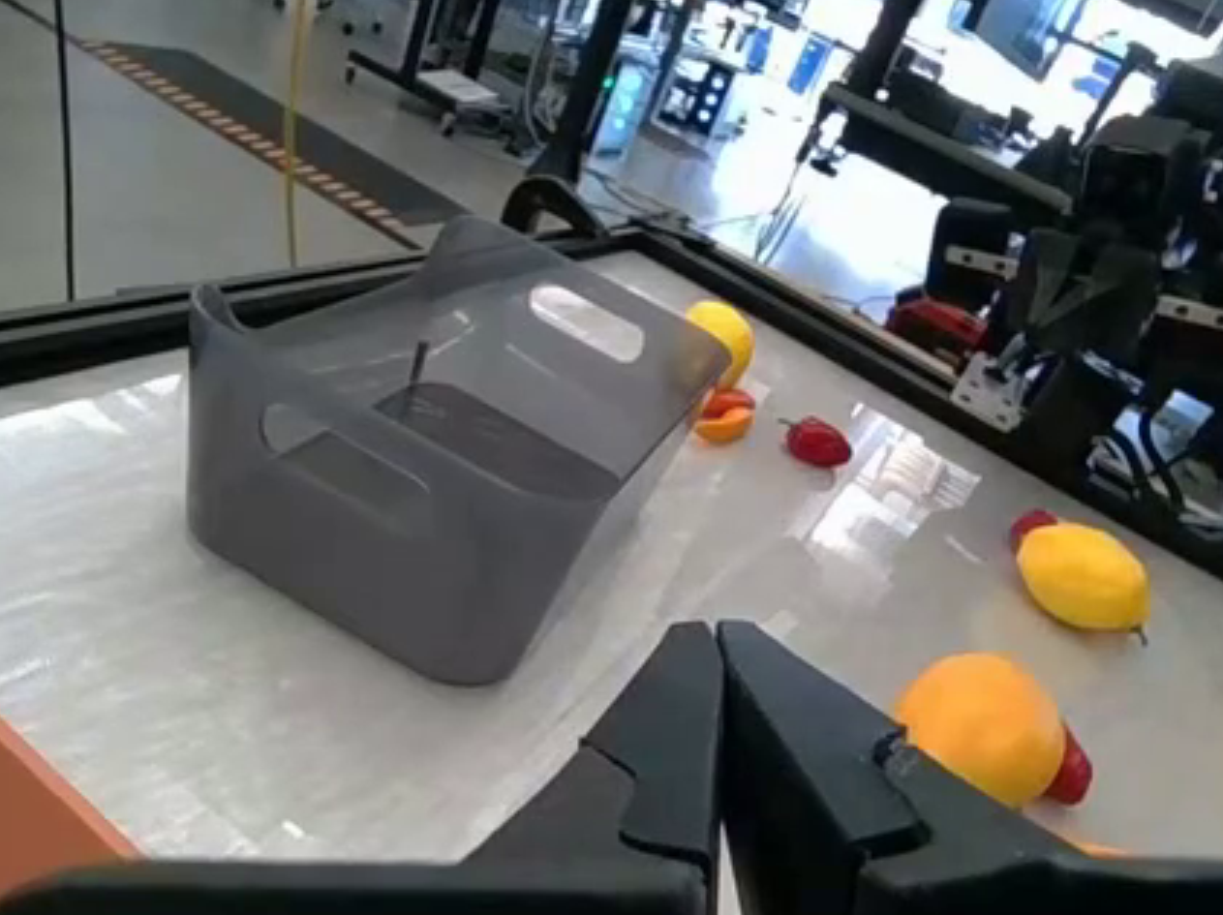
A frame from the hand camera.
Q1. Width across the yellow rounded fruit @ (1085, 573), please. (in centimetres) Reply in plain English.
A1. From the image, the width of the yellow rounded fruit @ (1085, 573) is estimated at 6.0 cm.

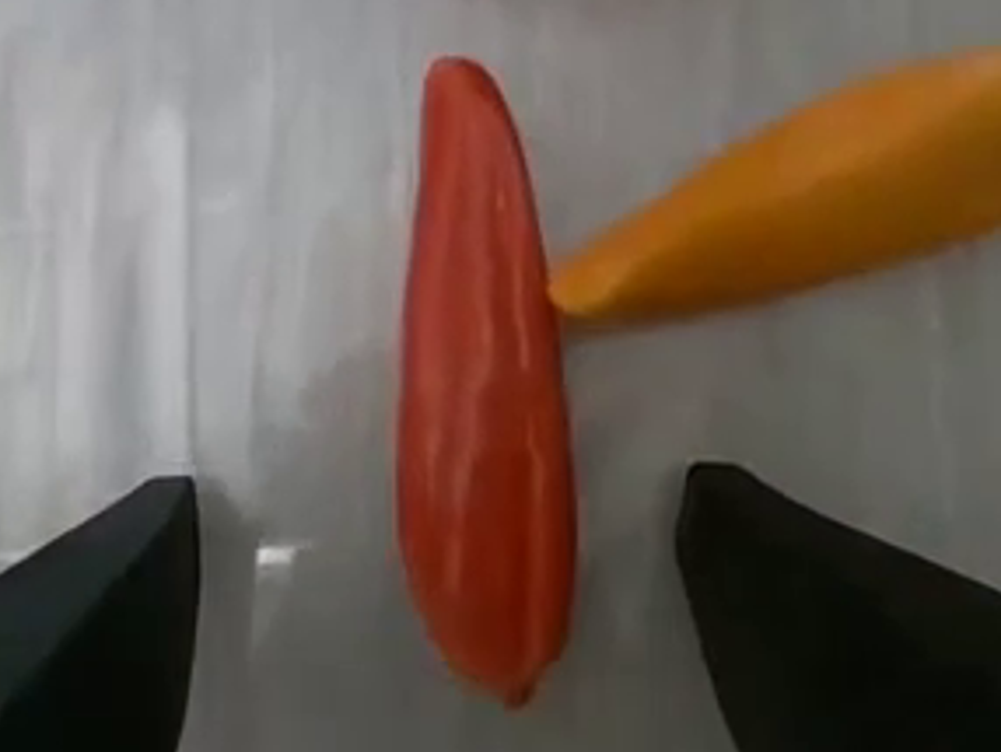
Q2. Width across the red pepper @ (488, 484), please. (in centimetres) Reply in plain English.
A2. From the image, the width of the red pepper @ (488, 484) is estimated at 1.3 cm.

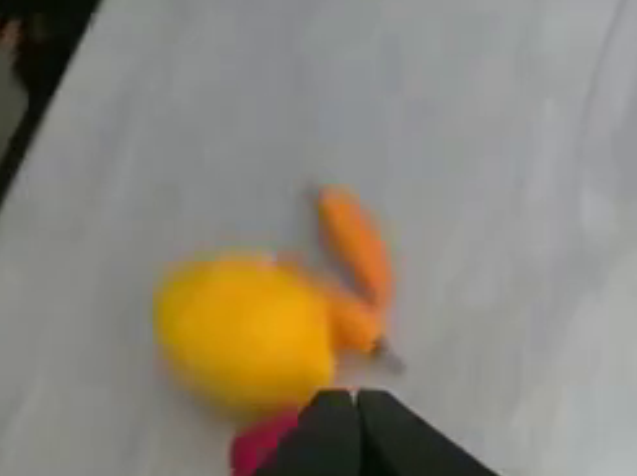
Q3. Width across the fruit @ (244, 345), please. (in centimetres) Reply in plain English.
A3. From the image, the width of the fruit @ (244, 345) is estimated at 5.5 cm.

